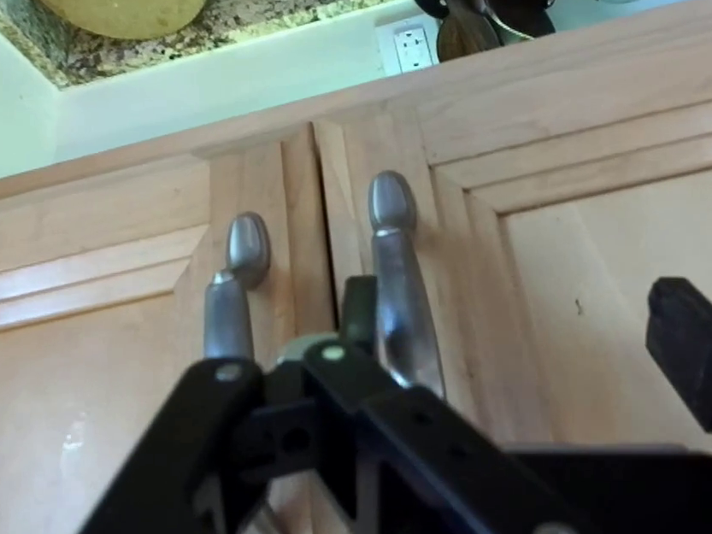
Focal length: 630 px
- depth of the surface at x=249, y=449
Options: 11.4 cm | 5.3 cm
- 11.4 cm
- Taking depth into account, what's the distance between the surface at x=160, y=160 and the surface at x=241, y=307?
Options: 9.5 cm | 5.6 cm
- 9.5 cm
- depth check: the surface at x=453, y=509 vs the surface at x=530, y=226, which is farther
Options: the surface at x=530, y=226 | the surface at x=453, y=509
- the surface at x=530, y=226
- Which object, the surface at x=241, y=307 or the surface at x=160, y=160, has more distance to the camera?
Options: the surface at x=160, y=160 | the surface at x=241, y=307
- the surface at x=160, y=160
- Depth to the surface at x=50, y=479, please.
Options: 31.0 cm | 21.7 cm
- 21.7 cm
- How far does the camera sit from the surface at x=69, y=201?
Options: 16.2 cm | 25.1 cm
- 25.1 cm
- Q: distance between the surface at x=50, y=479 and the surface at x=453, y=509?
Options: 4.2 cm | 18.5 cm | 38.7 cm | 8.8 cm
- 18.5 cm
